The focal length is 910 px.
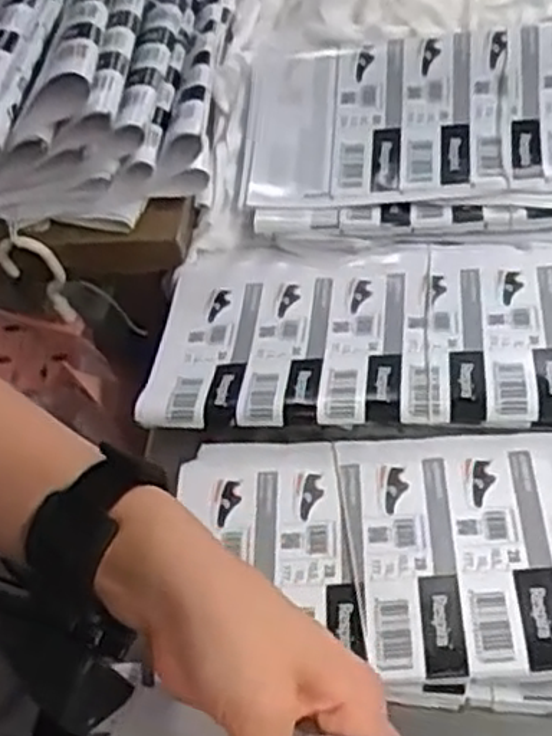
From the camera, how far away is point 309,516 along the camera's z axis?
456 mm

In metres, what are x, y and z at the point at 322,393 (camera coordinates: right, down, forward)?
(0.025, 0.014, 0.493)

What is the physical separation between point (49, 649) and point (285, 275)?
11.79 inches

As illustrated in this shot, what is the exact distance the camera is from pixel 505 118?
61.7 cm

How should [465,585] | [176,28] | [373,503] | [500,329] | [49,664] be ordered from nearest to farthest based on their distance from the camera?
[49,664] → [465,585] → [373,503] → [500,329] → [176,28]

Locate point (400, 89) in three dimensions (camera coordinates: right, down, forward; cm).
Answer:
(8.1, -18.0, 63.5)

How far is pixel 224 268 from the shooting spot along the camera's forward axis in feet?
1.929

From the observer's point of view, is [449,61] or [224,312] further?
[449,61]

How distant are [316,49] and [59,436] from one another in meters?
0.409

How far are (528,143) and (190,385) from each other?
0.902 ft

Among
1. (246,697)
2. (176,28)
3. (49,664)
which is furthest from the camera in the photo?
(176,28)

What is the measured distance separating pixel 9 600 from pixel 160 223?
11.93 inches

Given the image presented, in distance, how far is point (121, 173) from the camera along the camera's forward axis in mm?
583

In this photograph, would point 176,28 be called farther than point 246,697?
Yes

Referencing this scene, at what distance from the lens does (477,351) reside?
0.497 metres

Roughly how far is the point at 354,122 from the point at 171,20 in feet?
0.442

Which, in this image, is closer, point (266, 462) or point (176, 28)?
point (266, 462)

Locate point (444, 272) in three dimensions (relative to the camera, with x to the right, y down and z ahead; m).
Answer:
(0.100, -0.055, 0.557)

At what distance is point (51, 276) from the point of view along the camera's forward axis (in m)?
0.616

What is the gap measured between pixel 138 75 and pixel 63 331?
0.578 ft

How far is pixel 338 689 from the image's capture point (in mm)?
309

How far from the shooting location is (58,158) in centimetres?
58.2

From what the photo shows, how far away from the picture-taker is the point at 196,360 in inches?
21.03
